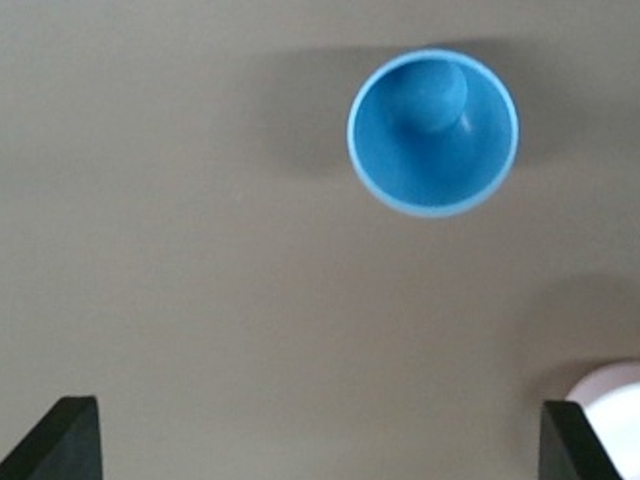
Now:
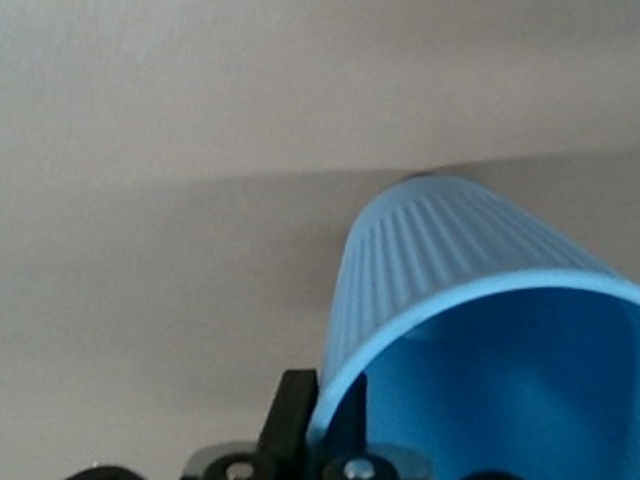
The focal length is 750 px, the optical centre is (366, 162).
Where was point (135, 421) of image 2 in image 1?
[263, 177]
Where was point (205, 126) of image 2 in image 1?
[309, 10]
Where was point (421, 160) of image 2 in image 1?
[422, 30]
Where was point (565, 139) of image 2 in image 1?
[499, 20]
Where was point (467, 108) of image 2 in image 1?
[447, 2]
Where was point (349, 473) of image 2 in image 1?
on the gripper
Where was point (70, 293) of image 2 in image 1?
[231, 103]
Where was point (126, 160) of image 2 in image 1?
[266, 28]
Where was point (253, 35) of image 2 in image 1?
out of view
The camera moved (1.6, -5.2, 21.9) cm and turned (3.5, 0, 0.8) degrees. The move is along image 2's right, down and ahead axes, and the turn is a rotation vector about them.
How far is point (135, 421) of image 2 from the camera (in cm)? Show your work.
Same point in image 1: (263, 177)
Lens distortion: small
Without the rotation = (263, 177) rotated by (-3.5, 0, -0.8) degrees = (263, 224)
Disparity in y = 224 − 421 = -197 px
Pixels from centre = 224 − 162 = 62 px
Depth = (focal length × move down − pixels from centre × move ahead) ÷ disparity = (750 × (-5.2) − 62 × 21.9) ÷ (-197) = (-3900 − 1357.8) ÷ (-197) = -5257.8 ÷ (-197) = 26.7 cm
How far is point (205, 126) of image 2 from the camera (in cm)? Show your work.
Same point in image 1: (309, 10)
Lens distortion: small
Without the rotation = (309, 10) rotated by (-3.5, 0, -0.8) degrees = (308, 58)
Disparity in x = 308 − 205 = 103 px
Pixels from centre = 308 − 366 = -58 px
Depth = (focal length × move right − pixels from centre × move ahead) ÷ disparity = (750 × 1.6 − (-58) × 21.9) ÷ 103 = (1200 − (-1270.2)) ÷ 103 = 2470.2 ÷ 103 = 24.0 cm
